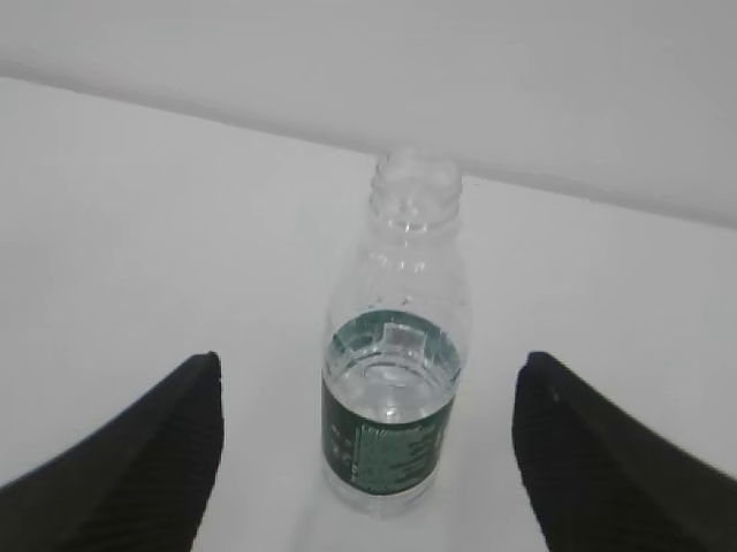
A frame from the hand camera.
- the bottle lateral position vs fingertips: right: 0.6 in
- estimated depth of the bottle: 8.7 in
